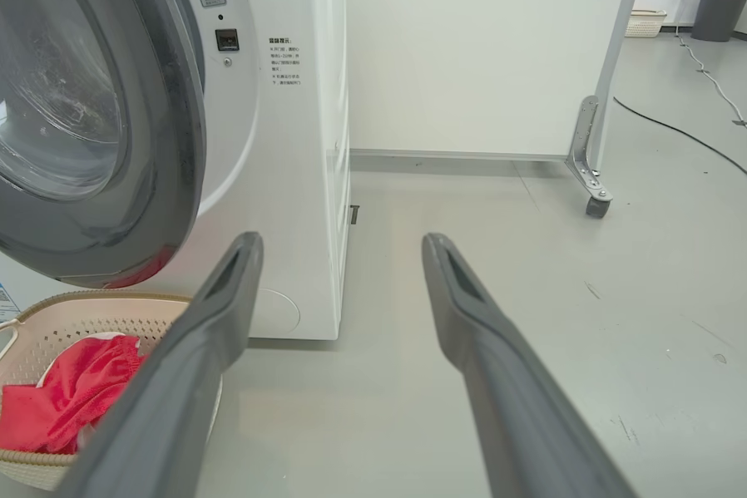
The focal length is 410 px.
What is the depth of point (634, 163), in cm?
112.5
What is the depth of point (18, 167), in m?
0.478
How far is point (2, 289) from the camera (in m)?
0.615
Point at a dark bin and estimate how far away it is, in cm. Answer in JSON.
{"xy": [718, 12], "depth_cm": 238.5}
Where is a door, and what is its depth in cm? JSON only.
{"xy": [159, 158], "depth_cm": 31.9}
